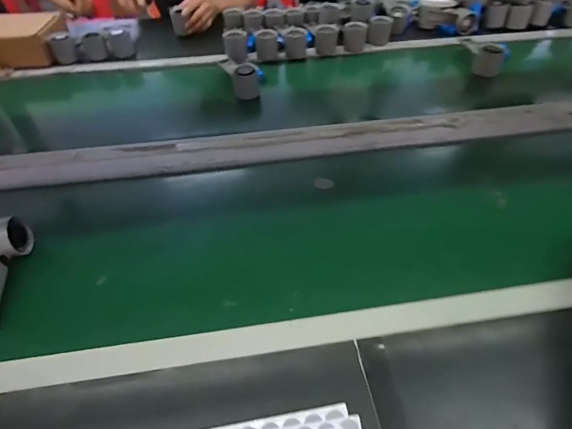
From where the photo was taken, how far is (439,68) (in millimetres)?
1150

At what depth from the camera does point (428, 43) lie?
974 millimetres

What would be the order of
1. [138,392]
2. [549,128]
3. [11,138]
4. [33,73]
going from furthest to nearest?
1. [11,138]
2. [33,73]
3. [549,128]
4. [138,392]

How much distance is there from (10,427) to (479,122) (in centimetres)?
86.0

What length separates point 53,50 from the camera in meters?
0.883

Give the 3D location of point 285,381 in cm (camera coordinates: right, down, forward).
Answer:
(0.0, 18.4, 37.3)

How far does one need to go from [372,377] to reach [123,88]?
41.19 inches

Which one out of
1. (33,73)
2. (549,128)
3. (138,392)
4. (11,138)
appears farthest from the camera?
(11,138)

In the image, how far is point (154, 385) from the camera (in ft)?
1.183

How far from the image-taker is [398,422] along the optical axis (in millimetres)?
347

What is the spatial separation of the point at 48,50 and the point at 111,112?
22.6 centimetres

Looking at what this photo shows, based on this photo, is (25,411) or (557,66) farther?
(557,66)

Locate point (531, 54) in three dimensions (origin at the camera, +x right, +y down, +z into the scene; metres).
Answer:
(0.802, -0.522, 1.111)

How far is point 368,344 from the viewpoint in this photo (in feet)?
1.278

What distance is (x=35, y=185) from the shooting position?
60.1 centimetres

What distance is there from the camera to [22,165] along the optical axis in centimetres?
60.0

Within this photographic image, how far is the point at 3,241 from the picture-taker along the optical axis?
1.445 feet

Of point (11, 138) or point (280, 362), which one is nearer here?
point (280, 362)

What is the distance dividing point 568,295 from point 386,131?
397 mm

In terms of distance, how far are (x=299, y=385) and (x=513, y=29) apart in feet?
4.014

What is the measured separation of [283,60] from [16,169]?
2.155ft

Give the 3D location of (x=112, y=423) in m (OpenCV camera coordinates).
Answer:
(-0.176, 0.212, 0.345)

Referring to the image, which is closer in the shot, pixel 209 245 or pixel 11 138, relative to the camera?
pixel 209 245
